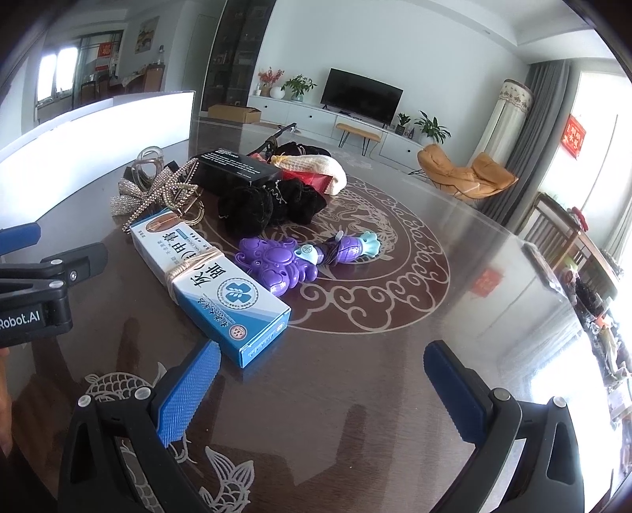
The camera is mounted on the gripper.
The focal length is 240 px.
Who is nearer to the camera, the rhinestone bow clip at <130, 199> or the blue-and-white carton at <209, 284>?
The blue-and-white carton.

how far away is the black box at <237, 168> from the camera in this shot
23.1 centimetres.

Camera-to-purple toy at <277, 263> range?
16.5 centimetres.

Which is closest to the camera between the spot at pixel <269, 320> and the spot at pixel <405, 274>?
The spot at pixel <269, 320>.

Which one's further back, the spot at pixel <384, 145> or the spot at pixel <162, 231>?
The spot at pixel <384, 145>.

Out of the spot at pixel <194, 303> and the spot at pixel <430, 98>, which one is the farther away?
The spot at pixel <430, 98>.

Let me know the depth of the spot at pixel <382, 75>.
209.6 centimetres.

